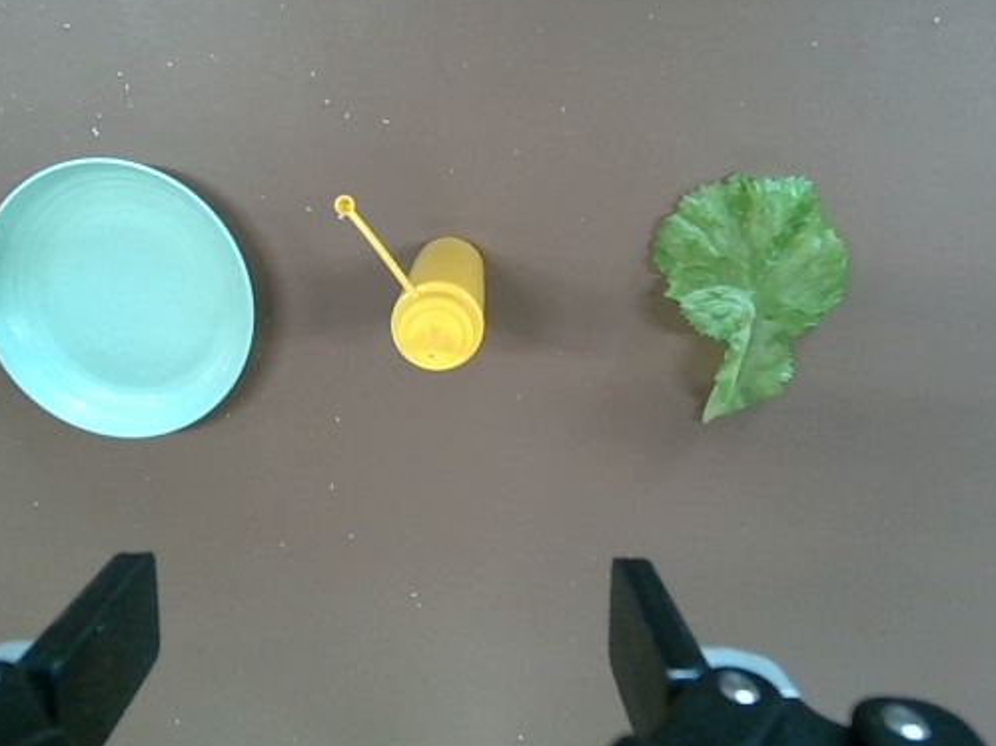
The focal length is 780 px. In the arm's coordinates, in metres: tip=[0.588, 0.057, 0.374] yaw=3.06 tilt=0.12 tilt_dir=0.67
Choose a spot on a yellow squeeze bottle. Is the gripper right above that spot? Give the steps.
Yellow squeeze bottle: at (438, 306)
Spot straight below the gripper: (456, 323)
Gap right in the image ≈ -0.009 m
Gap up in the image ≈ 0.008 m
Image right, in the arm's axes = (cos(yaw), sin(yaw)) = (cos(3.06), sin(3.06)) = (-0.997, 0.082)
Image up, in the arm's axes = (-sin(yaw), cos(yaw)) = (-0.082, -0.997)
Move = gap right × image right + gap up × image up = -0.009 × (-0.997, 0.082) + 0.008 × (-0.082, -0.997) = (0.008, -0.009) m
New position = tip + move = (0.588, 0.057) + (0.008, -0.009) = (0.596, 0.048) m
Length of the move = √(0.008² + (-0.009)²) = 0.012 m
Lined up (within 0.02 m)? 0.012 < 0.02, so yes
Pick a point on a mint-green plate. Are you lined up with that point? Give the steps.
Mint-green plate: at (114, 298)
Spot straight below the gripper: (456, 323)
Gap right in the image ≈ -0.252 m
Gap up in the image ≈ -0.017 m (measured parallel to the ground, though from here the point appears above the landing spot)
Image right, in the arm's axes = (cos(yaw), sin(yaw)) = (cos(3.06), sin(3.06)) = (-0.997, 0.082)
Image up, in the arm's axes = (-sin(yaw), cos(yaw)) = (-0.082, -0.997)
Move = gap right × image right + gap up × image up = -0.252 × (-0.997, 0.082) + (-0.017) × (-0.082, -0.997) = (0.253, -0.004) m
New position = tip + move = (0.588, 0.057) + (0.253, -0.004) = (0.841, 0.053) m
Length of the move = √(0.253² + (-0.004)²) = 0.253 m
Lined up (within 0.02 m)? 0.253 ≥ 0.02, so no
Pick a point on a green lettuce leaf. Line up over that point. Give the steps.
Green lettuce leaf: at (755, 282)
Spot straight below the gripper: (456, 323)
Gap right in the image ≈ 0.190 m
Gap up in the image ≈ -0.006 m (measured parallel to the ground, though from here the point appears above the landing spot)
Image right, in the arm's axes = (cos(yaw), sin(yaw)) = (cos(3.06), sin(3.06)) = (-0.997, 0.082)
Image up, in the arm's axes = (-sin(yaw), cos(yaw)) = (-0.082, -0.997)
Move = gap right × image right + gap up × image up = 0.190 × (-0.997, 0.082) + (-0.006) × (-0.082, -0.997) = (-0.189, 0.022) m
New position = tip + move = (0.588, 0.057) + (-0.189, 0.022) = (0.399, 0.079) m
Length of the move = √((-0.189)² + 0.022²) = 0.190 m
Already lined up (within 0.02 m)? 0.190 ≥ 0.02, so no
